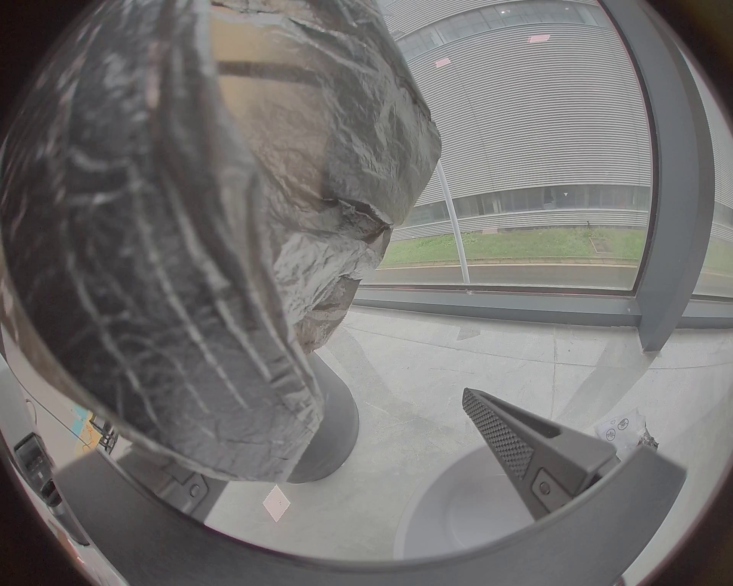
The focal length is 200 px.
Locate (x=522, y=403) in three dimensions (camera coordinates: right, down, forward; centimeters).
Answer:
(33.2, 23.5, 31.9)

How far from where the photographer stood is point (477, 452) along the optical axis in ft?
0.967

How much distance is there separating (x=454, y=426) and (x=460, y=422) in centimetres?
1.6

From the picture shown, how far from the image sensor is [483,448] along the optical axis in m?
0.296

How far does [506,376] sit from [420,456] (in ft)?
0.867

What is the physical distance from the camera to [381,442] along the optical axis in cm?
39.8

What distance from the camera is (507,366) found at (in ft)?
1.317

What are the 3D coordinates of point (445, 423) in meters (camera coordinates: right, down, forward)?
(0.174, 0.288, 0.374)

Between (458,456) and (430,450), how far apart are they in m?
0.060

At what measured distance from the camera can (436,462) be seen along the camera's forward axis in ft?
1.033

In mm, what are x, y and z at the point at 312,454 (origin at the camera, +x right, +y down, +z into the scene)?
(-104, 304, 304)

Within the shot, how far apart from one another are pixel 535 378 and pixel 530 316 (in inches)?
6.98

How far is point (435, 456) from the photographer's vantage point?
12.85 inches

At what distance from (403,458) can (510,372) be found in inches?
12.39

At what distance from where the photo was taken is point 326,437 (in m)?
0.330

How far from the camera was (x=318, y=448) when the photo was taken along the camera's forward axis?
31.4 cm

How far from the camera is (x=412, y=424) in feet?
1.333
